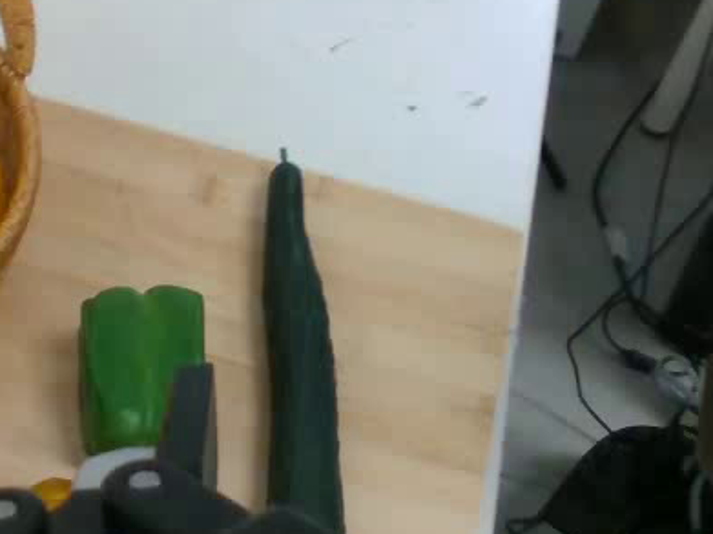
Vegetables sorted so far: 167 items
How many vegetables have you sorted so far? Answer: 167 items.
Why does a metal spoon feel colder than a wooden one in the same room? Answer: Metal conducts heat away from your hand faster than wood does.
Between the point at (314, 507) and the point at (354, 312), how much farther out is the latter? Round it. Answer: 4 inches
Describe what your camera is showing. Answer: A table with a light wood-patterned surface holds a cucumber, a green pepper and part of a wicker basket, with dark cables on the grey floor beside it.
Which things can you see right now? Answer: I can see a cucumber, a green pepper, part of a wicker basket, a table and some cables.
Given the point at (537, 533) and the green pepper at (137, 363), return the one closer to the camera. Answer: The green pepper at (137, 363)
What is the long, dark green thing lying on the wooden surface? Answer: It's a cucumber.
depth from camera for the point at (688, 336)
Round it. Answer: 57 inches
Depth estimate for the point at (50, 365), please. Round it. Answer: 22 inches
